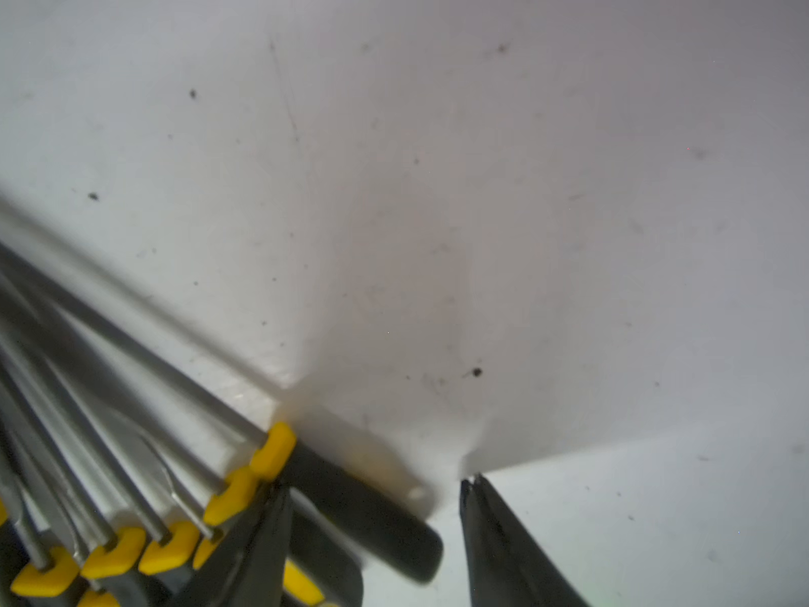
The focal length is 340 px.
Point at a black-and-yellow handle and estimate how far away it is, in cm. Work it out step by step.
Position in the image: (363, 513)
Endpoints: (264, 444), (437, 568)
Size in the image = sqrt((437 - 264)^2 + (568 - 444)^2) = 213 px
Physical size ≈ 6.5 cm
Distance = focal length * physical size / size in the image = 340 * 6.5 / 213 = 10.4 cm
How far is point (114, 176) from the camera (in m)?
0.073
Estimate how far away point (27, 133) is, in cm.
7.1
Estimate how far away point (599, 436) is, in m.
0.098
